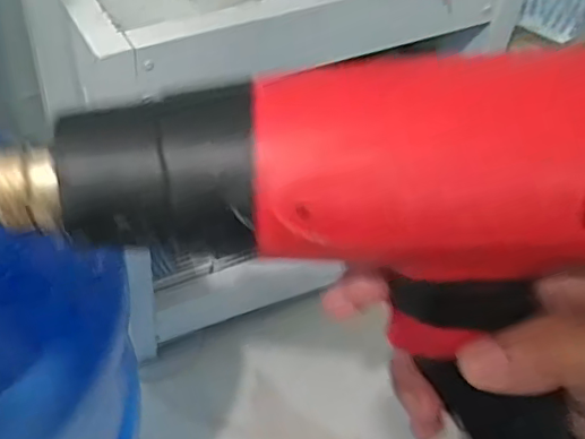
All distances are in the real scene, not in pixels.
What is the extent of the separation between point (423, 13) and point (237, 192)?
14.85 inches

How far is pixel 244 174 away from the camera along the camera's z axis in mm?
213

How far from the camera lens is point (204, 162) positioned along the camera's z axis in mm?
213

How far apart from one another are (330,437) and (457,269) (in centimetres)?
44.4

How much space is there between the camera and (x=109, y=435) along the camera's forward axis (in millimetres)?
333

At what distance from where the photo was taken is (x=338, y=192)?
21.3cm

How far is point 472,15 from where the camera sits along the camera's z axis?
0.572 metres

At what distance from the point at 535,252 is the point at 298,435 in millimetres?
459

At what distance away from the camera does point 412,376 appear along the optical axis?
0.279 m

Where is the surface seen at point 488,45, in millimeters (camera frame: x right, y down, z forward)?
(151, -139, 595)

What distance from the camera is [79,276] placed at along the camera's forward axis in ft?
0.890

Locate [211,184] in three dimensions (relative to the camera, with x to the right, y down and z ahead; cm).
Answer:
(-2.8, -1.1, 21.5)

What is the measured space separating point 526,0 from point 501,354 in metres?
0.487

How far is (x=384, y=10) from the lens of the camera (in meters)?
0.527

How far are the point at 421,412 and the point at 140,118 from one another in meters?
0.166

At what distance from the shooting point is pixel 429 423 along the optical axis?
0.912 feet

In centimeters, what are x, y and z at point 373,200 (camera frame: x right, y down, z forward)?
(2.3, -0.5, 21.3)
